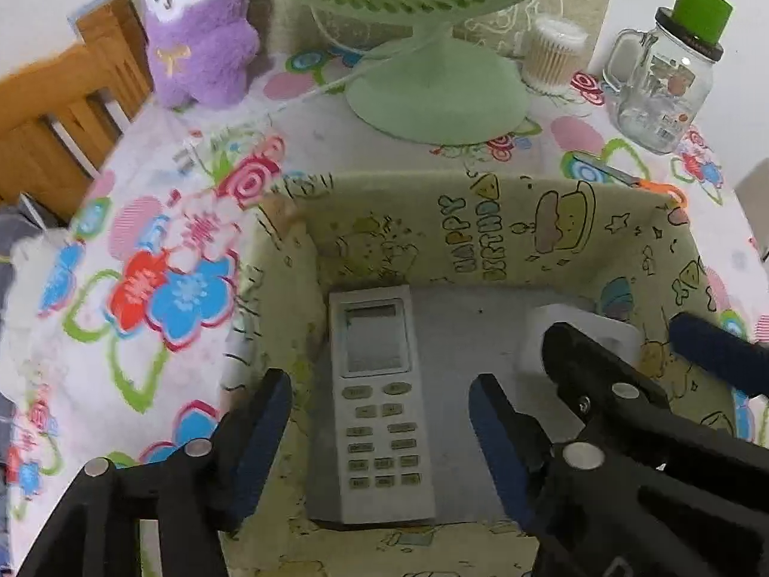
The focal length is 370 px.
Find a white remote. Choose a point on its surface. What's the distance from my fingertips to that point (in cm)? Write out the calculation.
Where the fingertips would meet: pixel (376, 377), depth ≈ 13.1 cm
White remote: pixel (384, 472), depth ≈ 15.4 cm
Forward = object depth - fingertip depth = 15.4 - 13.1 = 2.3 cm
Right of the fingertips ≈ 0.3 cm
Down from the fingertips ≈ 5.3 cm
Total distance = √(forward² + right² + down²) = √(2.3² + 0.3² + 5.3²) = 5.8 cm
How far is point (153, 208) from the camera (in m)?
0.271
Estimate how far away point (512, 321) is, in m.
0.203
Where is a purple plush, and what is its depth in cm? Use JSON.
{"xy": [201, 40], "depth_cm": 26.2}
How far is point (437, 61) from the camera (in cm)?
27.4
